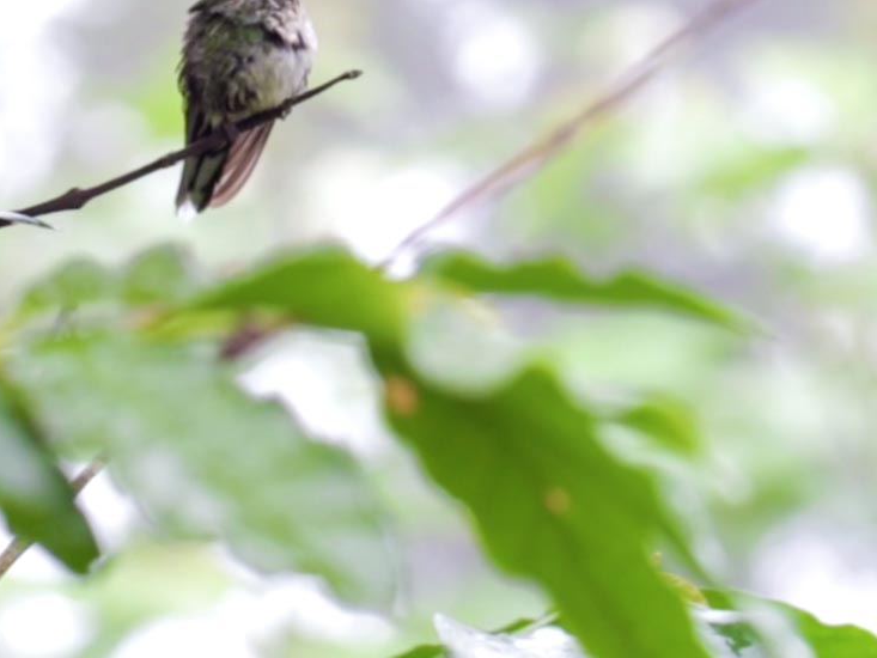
Operator: Find the depth of the green leaf near (x=214, y=458).
A: 59 cm B: 119 cm
Robot: A
Operator: The spot at (x=196, y=354) is how far from the camera?
A: 100 cm B: 60 cm
Robot: B
Operator: Depth to the spot at (x=202, y=351), please.
A: 27 cm B: 60 cm C: 40 cm
Robot: B
Operator: Quick one: depth of the spot at (x=448, y=323)?
A: 123 cm B: 28 cm C: 59 cm
Robot: C
Operator: what is distance of the spot at (x=36, y=351) to the camera
A: 130 cm B: 60 cm
Robot: B
Operator: Could you tell me how far apart the spot at (x=448, y=323) and the green leaf near (x=214, y=458) really are?
A: 5 cm B: 10 cm
Robot: A
